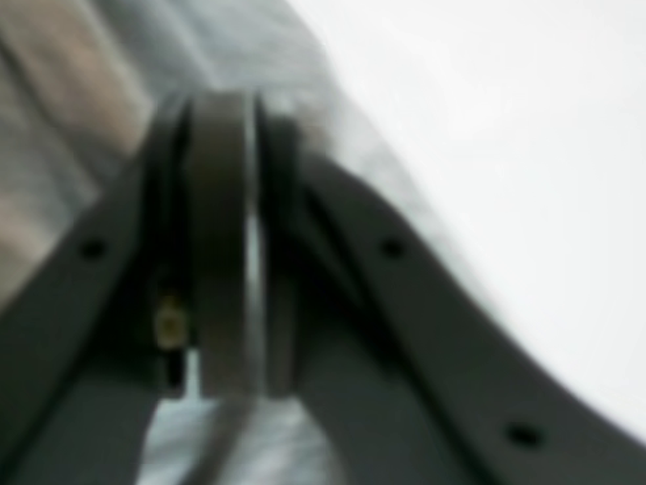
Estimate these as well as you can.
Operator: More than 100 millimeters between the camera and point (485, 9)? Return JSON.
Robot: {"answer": true}
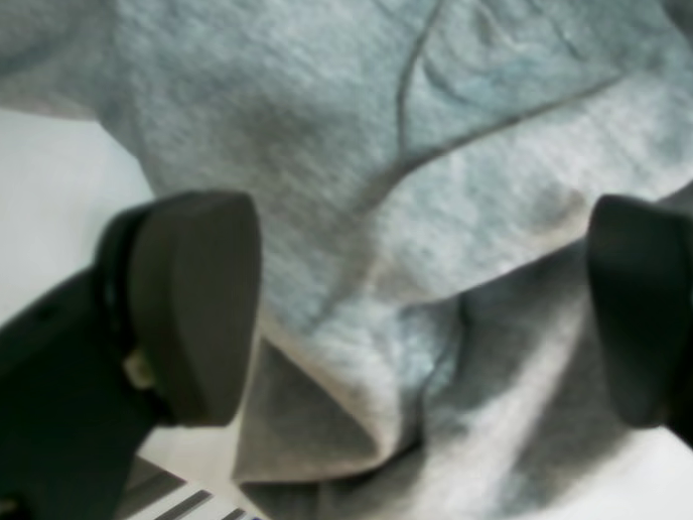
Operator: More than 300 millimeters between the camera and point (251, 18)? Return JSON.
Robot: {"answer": false}
